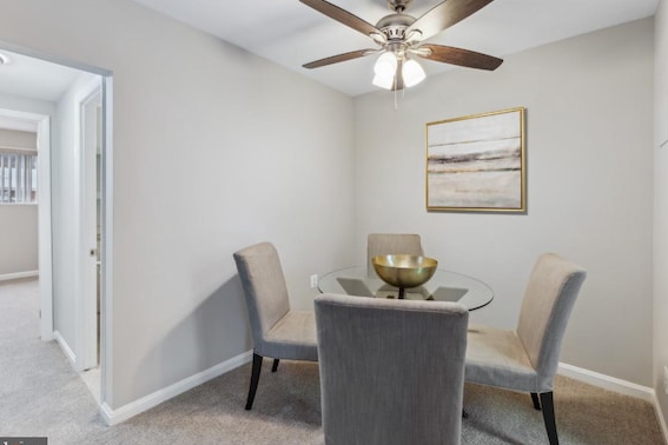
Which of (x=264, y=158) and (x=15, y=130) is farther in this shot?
(x=15, y=130)

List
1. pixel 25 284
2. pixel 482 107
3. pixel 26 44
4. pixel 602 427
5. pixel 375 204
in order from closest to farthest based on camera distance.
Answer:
pixel 26 44 → pixel 602 427 → pixel 482 107 → pixel 375 204 → pixel 25 284

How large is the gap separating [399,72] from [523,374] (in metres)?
1.75

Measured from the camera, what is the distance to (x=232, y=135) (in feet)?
7.78

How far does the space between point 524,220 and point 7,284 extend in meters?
6.77

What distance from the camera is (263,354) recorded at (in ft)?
6.32

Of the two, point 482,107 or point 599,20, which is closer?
point 599,20

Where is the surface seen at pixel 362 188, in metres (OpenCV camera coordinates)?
(0.30, -0.36, 3.42)

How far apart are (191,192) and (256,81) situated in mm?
1019

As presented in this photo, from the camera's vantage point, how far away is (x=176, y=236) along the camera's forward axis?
208cm

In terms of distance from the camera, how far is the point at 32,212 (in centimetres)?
545

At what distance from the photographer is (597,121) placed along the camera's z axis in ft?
6.91

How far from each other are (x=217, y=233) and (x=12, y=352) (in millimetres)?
2087

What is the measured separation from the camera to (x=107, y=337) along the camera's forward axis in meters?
1.86

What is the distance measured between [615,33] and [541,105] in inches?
21.9

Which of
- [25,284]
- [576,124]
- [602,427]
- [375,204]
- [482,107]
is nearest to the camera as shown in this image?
[602,427]

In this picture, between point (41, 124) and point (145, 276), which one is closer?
point (145, 276)

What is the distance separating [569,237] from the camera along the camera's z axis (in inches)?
88.3

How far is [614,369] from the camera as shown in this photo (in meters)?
2.12

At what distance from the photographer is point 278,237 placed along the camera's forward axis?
9.07 feet

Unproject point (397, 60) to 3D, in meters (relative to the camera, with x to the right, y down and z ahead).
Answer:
(0.37, -0.93, 1.85)

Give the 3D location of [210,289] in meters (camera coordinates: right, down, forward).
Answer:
(-0.85, 0.45, 2.29)

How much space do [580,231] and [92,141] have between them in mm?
3489
